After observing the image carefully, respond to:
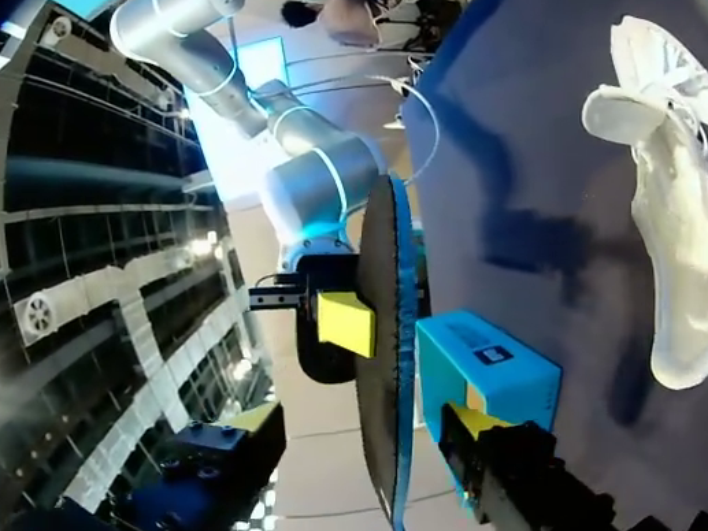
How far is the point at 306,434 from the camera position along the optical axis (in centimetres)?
214.2

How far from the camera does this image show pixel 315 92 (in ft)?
6.06

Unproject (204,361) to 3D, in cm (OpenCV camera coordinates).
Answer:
(-297.5, 182.6, 495.3)

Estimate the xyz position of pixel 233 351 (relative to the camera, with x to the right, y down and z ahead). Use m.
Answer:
(-2.806, 1.914, 6.079)

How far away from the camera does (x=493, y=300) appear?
1.773ft

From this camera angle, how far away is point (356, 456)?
6.269 ft

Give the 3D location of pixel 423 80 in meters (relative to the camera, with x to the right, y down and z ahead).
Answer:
(0.179, -0.507, 0.652)

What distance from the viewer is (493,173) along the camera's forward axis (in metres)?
0.46

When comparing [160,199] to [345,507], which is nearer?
[345,507]

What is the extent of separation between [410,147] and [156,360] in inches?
186.15

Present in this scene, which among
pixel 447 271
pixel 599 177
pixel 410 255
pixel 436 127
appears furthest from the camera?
pixel 447 271

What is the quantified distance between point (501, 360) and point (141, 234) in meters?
5.24

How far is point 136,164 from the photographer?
3705mm

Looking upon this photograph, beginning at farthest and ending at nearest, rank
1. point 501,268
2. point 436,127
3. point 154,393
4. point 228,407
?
point 228,407, point 154,393, point 436,127, point 501,268

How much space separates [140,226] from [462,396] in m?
5.16

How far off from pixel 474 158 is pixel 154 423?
16.180ft

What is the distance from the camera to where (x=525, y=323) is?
430 millimetres

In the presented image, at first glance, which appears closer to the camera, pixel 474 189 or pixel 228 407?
pixel 474 189

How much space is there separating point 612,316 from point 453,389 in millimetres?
554

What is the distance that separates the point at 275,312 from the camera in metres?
2.54

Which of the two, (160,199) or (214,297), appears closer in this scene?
(160,199)

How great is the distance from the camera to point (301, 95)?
6.071ft

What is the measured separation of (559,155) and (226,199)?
203.9 centimetres
